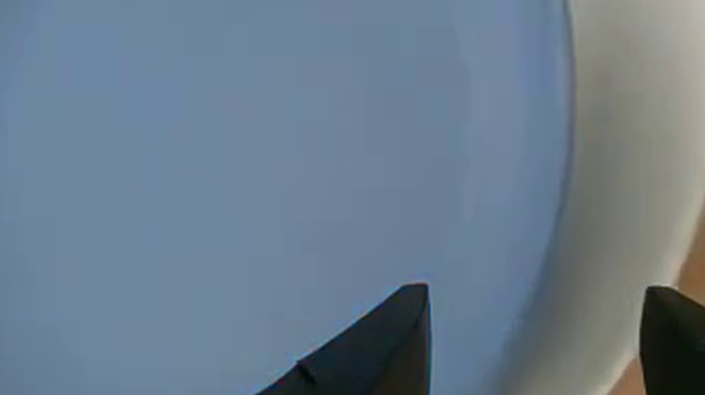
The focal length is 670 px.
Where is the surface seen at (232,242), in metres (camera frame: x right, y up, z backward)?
(-0.030, -0.012, -0.175)

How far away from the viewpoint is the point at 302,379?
7.3cm

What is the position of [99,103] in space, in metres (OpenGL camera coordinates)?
(-0.065, 0.025, -0.185)

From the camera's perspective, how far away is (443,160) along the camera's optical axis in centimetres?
15.6

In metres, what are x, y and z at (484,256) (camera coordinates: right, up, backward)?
(0.030, -0.014, -0.150)

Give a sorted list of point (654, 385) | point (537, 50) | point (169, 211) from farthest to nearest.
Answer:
point (169, 211)
point (537, 50)
point (654, 385)

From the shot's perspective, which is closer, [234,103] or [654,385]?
[654,385]

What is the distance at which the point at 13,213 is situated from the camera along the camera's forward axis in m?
0.194

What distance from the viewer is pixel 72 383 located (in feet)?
0.620

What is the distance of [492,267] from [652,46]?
0.059 m

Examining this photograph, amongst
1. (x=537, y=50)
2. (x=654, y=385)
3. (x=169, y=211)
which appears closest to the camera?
(x=654, y=385)

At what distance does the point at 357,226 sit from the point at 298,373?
0.091 m

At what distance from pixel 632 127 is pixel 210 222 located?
106mm

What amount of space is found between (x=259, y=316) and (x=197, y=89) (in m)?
0.060

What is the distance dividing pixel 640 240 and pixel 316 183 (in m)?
0.079

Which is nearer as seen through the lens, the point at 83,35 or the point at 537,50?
the point at 537,50

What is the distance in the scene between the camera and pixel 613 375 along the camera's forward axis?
123mm

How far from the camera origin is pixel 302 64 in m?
0.168

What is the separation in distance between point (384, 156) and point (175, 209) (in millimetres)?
58

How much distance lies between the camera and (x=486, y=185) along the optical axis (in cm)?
15.2

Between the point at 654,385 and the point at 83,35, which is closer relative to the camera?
the point at 654,385

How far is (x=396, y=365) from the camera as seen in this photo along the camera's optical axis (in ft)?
0.255

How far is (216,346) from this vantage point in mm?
176
